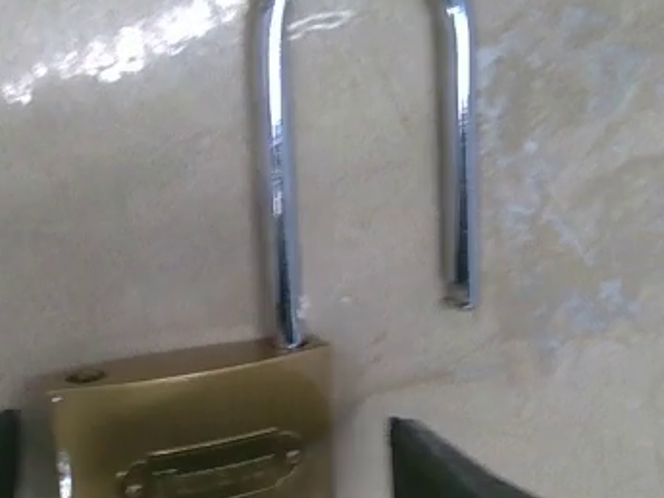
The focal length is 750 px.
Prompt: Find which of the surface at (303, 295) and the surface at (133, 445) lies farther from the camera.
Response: The surface at (303, 295)

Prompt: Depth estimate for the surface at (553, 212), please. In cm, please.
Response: 17.5 cm

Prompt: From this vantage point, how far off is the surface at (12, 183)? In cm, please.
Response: 13.6 cm

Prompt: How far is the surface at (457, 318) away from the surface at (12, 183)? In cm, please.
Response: 9.8 cm

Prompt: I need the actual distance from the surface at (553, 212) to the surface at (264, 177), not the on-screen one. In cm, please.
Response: 6.7 cm

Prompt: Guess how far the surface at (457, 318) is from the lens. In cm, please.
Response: 17.1 cm

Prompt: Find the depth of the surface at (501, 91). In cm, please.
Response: 16.7 cm

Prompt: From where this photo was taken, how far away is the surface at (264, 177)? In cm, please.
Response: 15.2 cm

